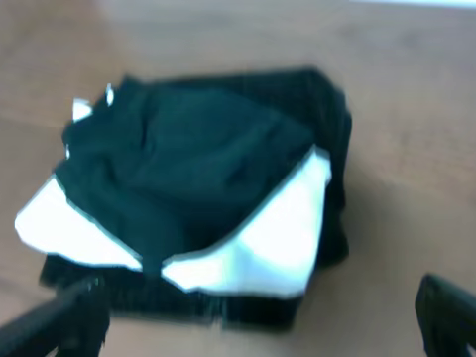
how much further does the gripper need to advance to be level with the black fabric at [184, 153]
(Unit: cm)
11.8 cm.
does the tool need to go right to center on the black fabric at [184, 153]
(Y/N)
N.
